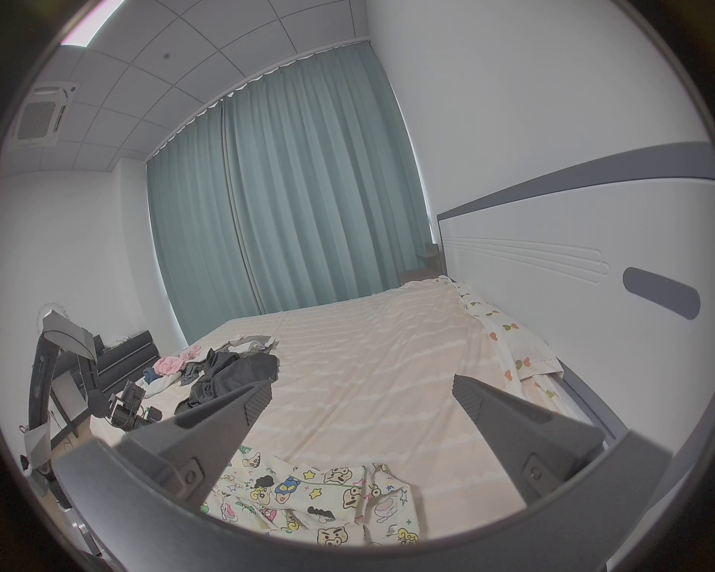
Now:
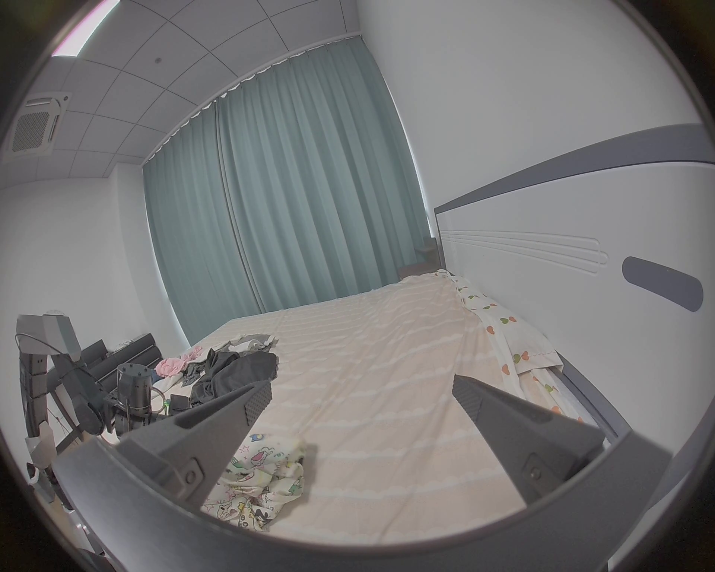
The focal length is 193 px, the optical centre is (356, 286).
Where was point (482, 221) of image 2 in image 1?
[485, 229]
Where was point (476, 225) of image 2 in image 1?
[480, 233]
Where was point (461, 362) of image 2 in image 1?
[464, 368]
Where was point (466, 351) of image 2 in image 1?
[470, 357]
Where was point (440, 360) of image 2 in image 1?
[444, 365]
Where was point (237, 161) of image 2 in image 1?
[242, 161]
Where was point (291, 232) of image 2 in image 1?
[293, 234]
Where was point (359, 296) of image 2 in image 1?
[360, 300]
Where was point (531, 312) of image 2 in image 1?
[532, 319]
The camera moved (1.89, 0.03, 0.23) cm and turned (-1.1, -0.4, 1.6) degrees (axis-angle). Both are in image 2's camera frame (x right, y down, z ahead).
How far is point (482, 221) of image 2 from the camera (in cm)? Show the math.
Match in image 1: (485, 229)
Lens distortion: too large to triangulate
Depth by eye ≈ 61.3 cm
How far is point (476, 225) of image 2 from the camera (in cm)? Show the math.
Match in image 1: (480, 233)
Lens distortion: too large to triangulate
Depth by eye ≈ 66.6 cm
